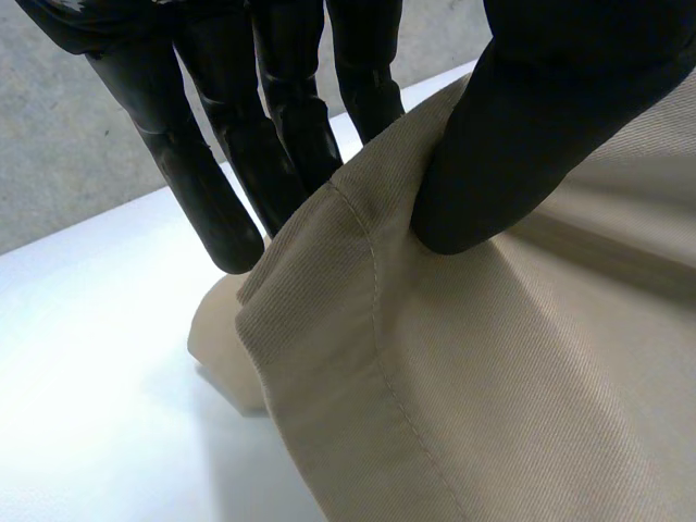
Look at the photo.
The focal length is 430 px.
Compare point (63, 459) with point (138, 100): which one is closer to the camera?
Answer:
Point (138, 100).
Is it the case that point (89, 302) lies farther from the camera than point (220, 241)?
Answer:
Yes.
What's the camera depth reading for point (173, 277)?
Answer:
About 399 mm.
Report the depth value at point (216, 420).
Answer:
About 240 mm.
